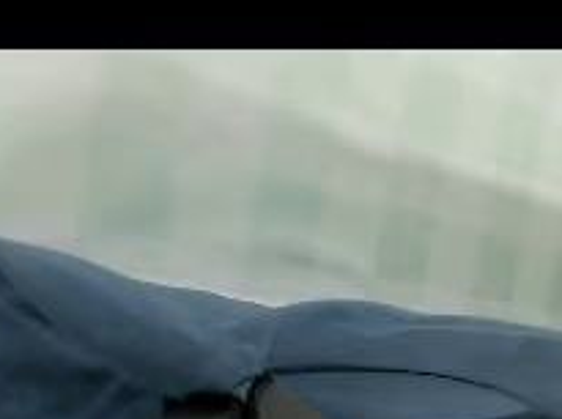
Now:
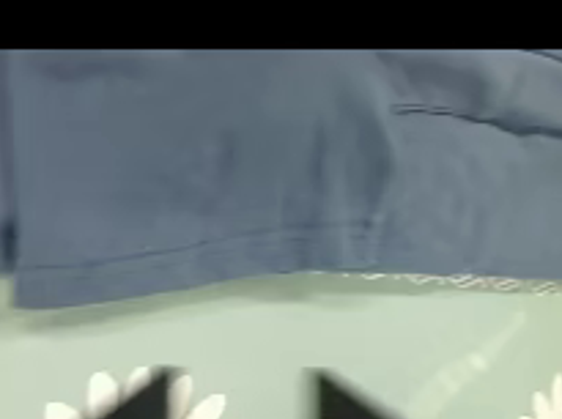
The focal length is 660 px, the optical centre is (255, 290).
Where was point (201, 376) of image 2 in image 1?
out of view
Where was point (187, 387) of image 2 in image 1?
out of view
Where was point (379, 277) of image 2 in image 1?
out of view
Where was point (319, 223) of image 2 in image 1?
out of view
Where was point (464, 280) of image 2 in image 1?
out of view
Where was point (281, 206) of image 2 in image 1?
out of view
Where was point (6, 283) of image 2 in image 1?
out of view
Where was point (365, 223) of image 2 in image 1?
out of view
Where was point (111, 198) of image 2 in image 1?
out of view
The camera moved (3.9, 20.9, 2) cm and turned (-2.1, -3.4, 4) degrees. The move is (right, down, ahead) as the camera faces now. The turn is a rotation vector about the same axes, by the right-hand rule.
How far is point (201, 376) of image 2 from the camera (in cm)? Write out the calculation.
Same point in image 1: out of view, so can't triangulate
Depth: about 31.1 cm
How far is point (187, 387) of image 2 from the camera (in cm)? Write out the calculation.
Same point in image 1: out of view, so can't triangulate
Depth: about 30.8 cm
